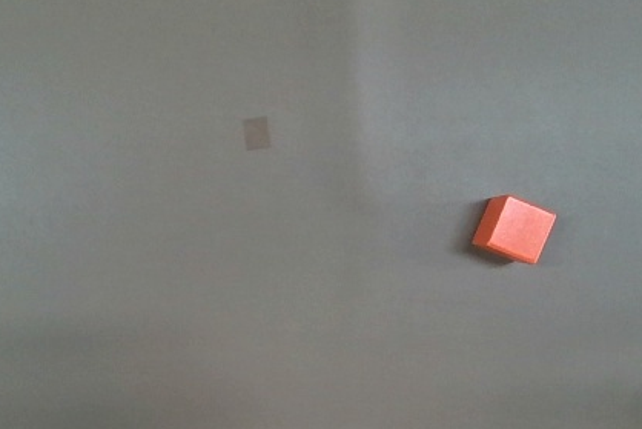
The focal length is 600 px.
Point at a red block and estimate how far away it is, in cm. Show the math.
Location: (515, 226)
Opposite edges: (482, 215), (546, 242)
Size in the image = √((546 − 482)² + (242 − 215)²) = 69 px
Real size ≈ 6.2 cm
Depth = focal length × real size / size in the image = 600 × 6.2 / 69 = 53.9 cm
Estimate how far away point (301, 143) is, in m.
0.574
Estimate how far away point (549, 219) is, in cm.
54.0
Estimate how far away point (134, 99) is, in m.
0.567
